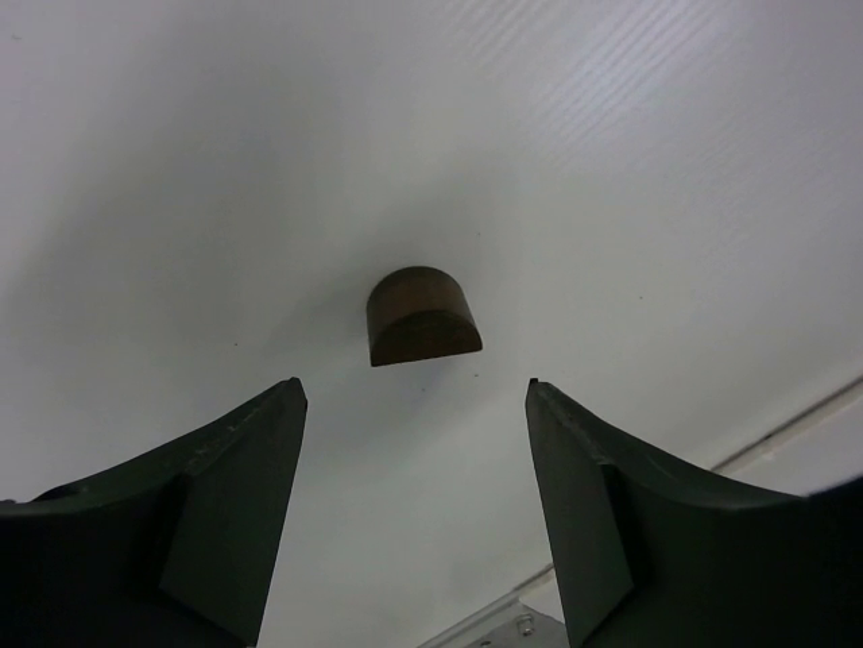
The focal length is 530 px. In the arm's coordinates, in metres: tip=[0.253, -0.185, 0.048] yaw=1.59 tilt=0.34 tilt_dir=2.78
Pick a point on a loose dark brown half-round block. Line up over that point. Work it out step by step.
Loose dark brown half-round block: at (422, 315)
Going straight down, the gripper lands at: (407, 358)
Offset right in the picture: about 0.005 m
Offset up in the picture: about 0.015 m
Picture right, in the arm's axes = (cos(yaw), sin(yaw)) = (cos(1.59), sin(1.59)) = (-0.019, 1.000)
Picture up, in the arm's axes = (-sin(yaw), cos(yaw)) = (-1.000, -0.019)
Move = offset right * picture right + offset up * picture up = 0.005 * (-0.019, 1.000) + 0.015 * (-1.000, -0.019) = (-0.015, 0.005) m
Target = tip + move = (0.253, -0.185) + (-0.015, 0.005) = (0.238, -0.180) m
Length of the move = sqrt((-0.015)^2 + 0.005^2) = 0.016 m
Lined up already (within 0.02 m)? 0.016 < 0.02, so yes
